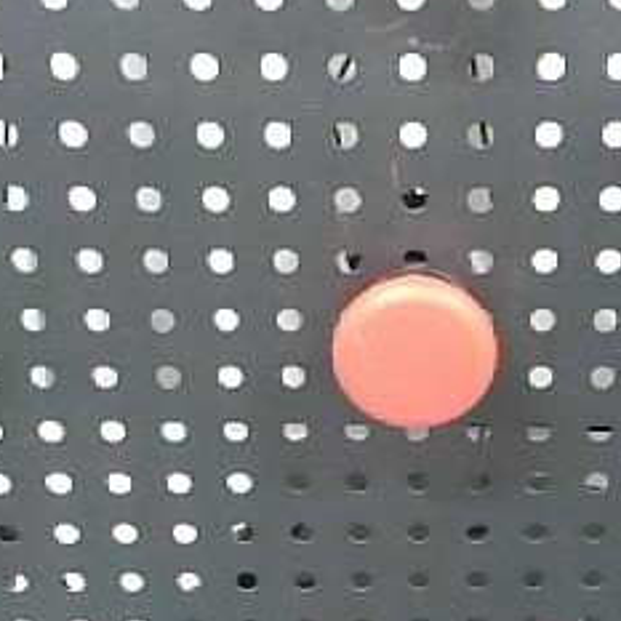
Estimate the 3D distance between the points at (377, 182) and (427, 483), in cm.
8.4
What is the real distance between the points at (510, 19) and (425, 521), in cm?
13.3
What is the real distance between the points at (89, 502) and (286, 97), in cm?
12.2
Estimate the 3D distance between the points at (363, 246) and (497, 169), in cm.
3.7
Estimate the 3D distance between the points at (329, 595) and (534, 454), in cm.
7.1
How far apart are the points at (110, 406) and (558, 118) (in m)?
0.14
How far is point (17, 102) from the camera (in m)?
0.30
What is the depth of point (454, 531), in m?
0.35
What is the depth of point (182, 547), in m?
0.35
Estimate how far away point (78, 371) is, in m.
0.33
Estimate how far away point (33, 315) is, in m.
0.32
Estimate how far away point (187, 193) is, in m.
0.31
